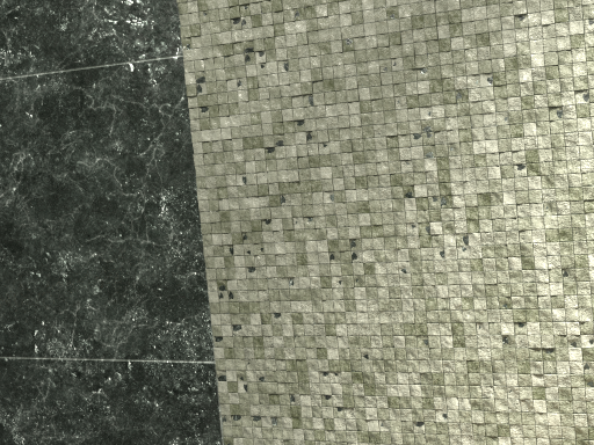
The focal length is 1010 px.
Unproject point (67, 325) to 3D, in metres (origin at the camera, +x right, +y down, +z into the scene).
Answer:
(-0.44, 0.20, 1.97)

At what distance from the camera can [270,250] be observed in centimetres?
175

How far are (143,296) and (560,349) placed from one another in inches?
30.4

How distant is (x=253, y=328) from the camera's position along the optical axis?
1.78 meters

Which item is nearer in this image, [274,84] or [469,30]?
[469,30]

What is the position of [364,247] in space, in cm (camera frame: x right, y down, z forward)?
(11, 4, 167)

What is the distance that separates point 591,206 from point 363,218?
1.21 feet

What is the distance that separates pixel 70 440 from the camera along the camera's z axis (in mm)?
2006

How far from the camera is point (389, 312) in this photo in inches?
65.5

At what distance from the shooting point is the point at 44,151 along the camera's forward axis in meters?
1.95

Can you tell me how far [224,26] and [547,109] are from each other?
1.89 feet

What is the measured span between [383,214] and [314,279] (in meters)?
0.17

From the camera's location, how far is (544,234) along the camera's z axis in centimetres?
153

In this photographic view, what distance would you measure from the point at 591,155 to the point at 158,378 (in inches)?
35.1

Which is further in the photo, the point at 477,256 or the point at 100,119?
the point at 100,119

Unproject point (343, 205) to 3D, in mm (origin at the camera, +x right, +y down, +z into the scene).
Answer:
(79, -28, 1679)

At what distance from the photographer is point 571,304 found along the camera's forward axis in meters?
1.52

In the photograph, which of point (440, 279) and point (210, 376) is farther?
point (210, 376)

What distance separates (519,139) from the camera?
1.53 metres

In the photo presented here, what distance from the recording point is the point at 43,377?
6.62ft

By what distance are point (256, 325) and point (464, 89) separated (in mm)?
553

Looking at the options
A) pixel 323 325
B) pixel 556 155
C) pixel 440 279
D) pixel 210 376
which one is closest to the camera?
pixel 556 155

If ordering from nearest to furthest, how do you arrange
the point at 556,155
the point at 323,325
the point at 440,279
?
the point at 556,155, the point at 440,279, the point at 323,325
